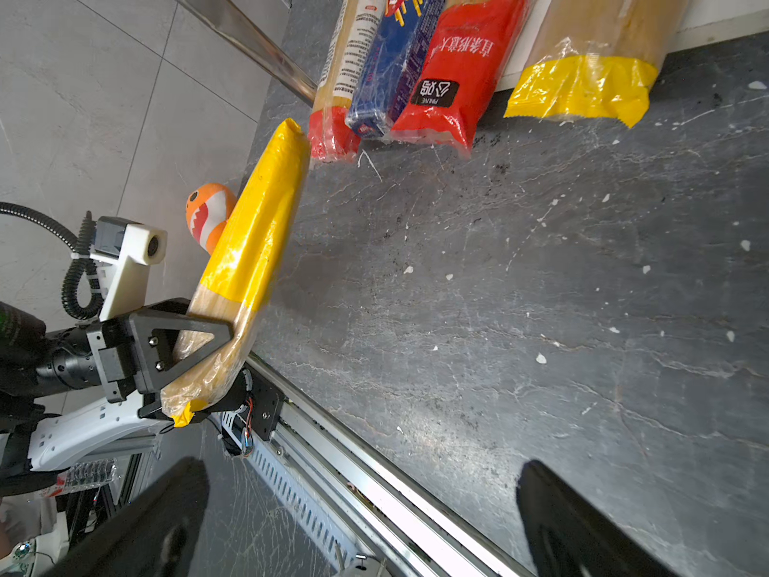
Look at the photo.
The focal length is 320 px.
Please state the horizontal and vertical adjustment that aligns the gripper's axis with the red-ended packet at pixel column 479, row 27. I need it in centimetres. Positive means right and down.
(9.5, -14.4)
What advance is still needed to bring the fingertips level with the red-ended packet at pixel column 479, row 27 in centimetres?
24.8
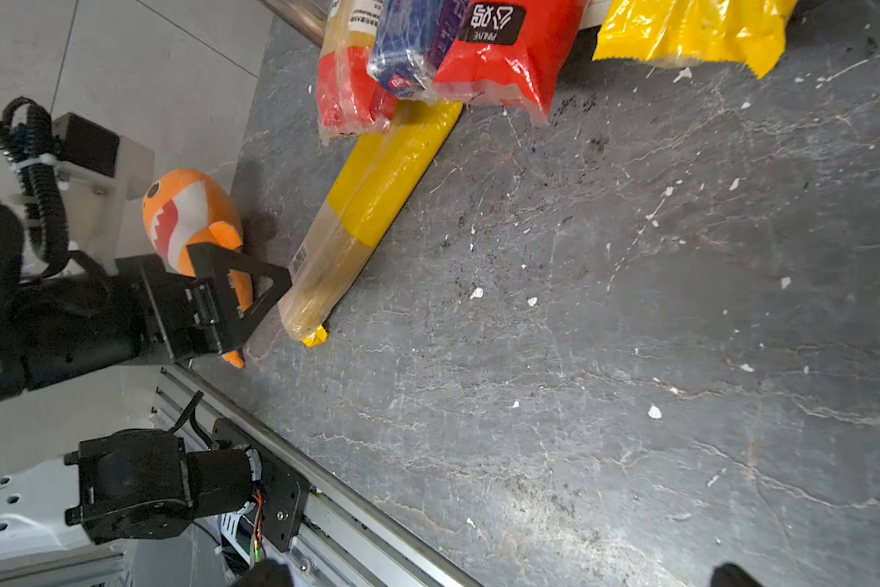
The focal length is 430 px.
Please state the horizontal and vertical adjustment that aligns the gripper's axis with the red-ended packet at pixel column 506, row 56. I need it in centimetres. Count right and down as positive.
(0.7, -10.8)
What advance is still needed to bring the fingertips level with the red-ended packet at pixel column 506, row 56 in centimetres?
20.2
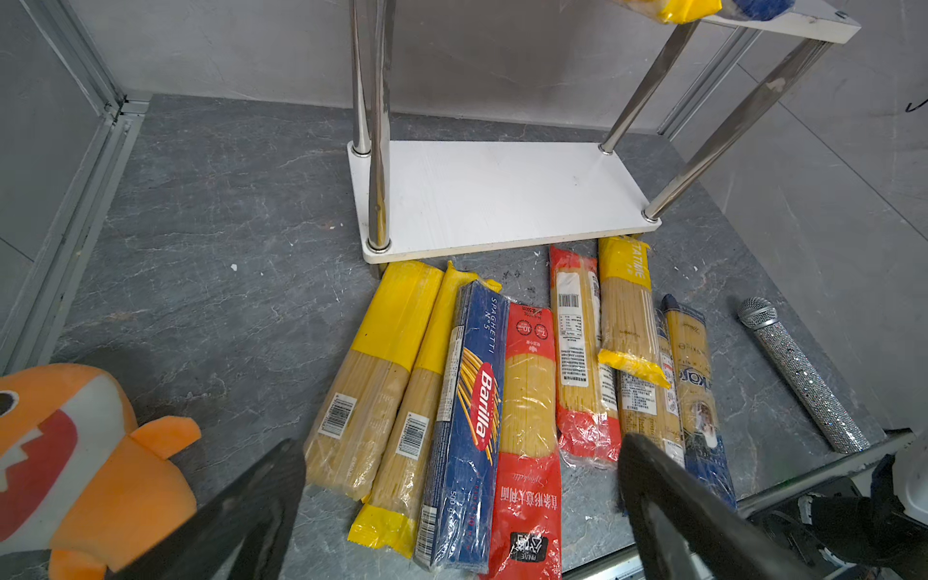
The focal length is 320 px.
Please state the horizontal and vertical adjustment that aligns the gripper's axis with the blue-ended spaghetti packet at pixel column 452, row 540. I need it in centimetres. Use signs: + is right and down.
(-0.7, 23.0)
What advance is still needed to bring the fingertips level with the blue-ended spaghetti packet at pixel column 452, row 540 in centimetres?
9.4
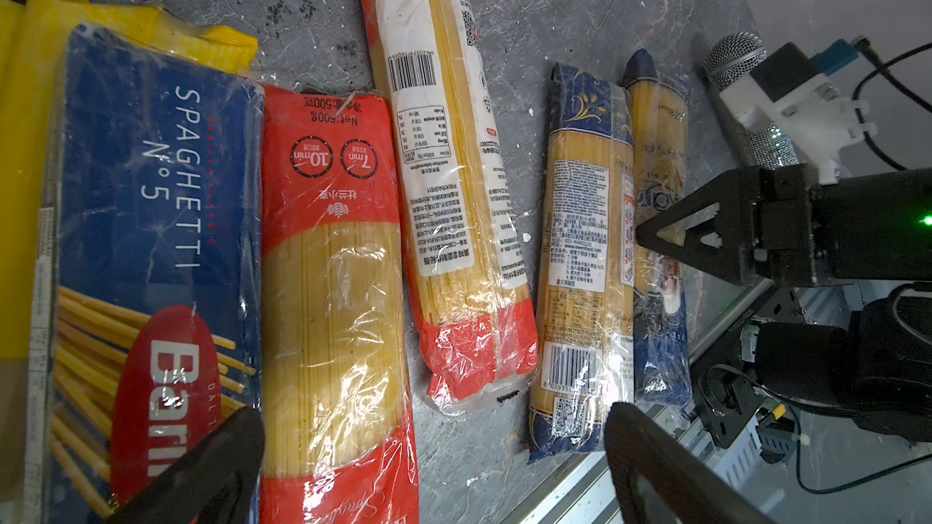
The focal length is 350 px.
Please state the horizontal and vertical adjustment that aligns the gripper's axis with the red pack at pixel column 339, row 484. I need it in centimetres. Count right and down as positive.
(-4.4, 8.9)
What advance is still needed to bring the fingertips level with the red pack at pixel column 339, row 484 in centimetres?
3.9
